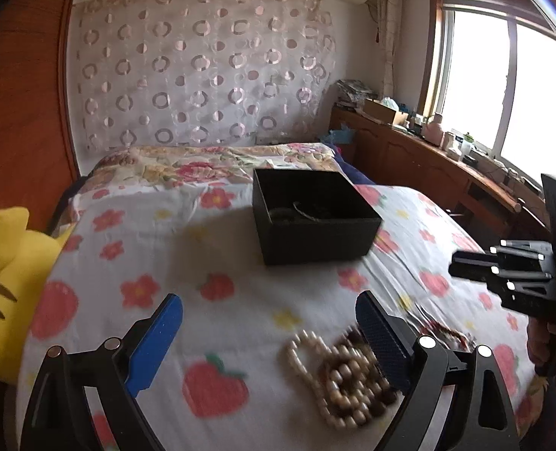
From where the picture was taken, the surface at (395,274) is about 0.251 metres away.
From where the picture was taken, the surface at (323,413) is about 0.123 metres away.
From where the picture was taken, the surface at (389,132) is about 1.495 metres away.
From where the picture was taken, the surface at (412,325) is about 0.192 metres away.
From where the picture was taken, the surface at (318,292) is about 0.220 metres away.
From where the picture was taken, the surface at (174,83) is about 1.482 metres away.
The distance between the camera and the surface at (240,130) comes out to 1.947 metres.
The distance from the surface at (240,130) to the surface at (323,413) is 2.104 metres.
